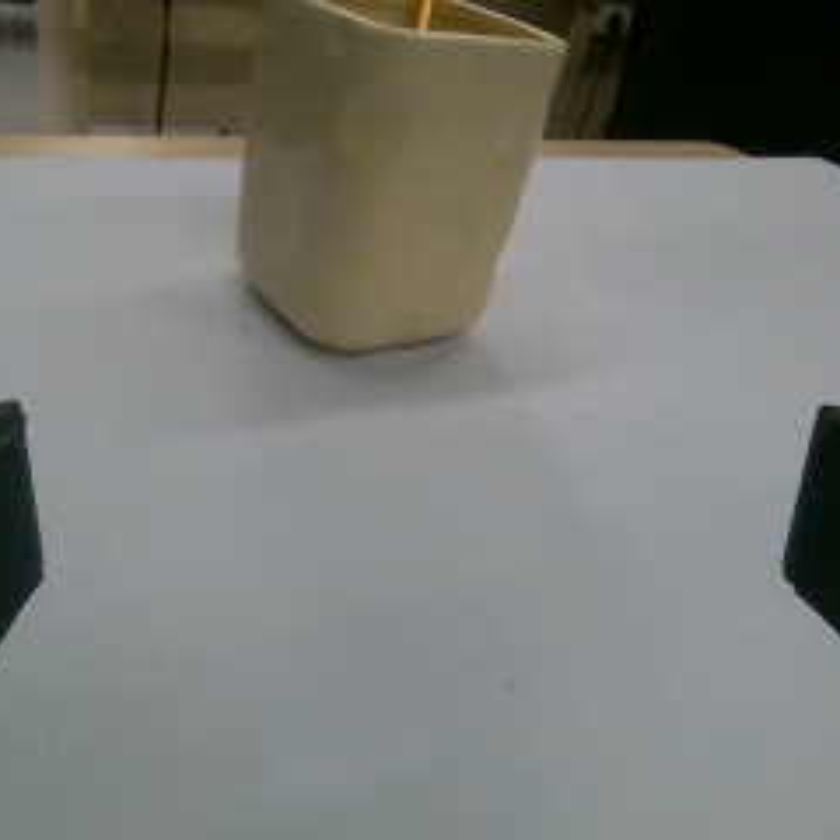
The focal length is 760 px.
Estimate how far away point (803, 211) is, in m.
0.530
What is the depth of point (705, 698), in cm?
18.3
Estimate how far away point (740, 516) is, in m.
0.244
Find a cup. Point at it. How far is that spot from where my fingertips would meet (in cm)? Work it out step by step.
Where the fingertips would meet: at (400, 433), depth ~ 11.2 cm
Cup: at (397, 110), depth ~ 22.2 cm
Forward = object depth - fingertip depth = 22.2 - 11.2 = 11.0 cm
Right of the fingertips ~ 0.9 cm
Down from the fingertips ~ -9.3 cm
Straight-line distance = sqrt(forward**2 + right**2 + down**2) = sqrt(11.0**2 + 0.9**2 + (-9.3)**2) = 14.4 cm
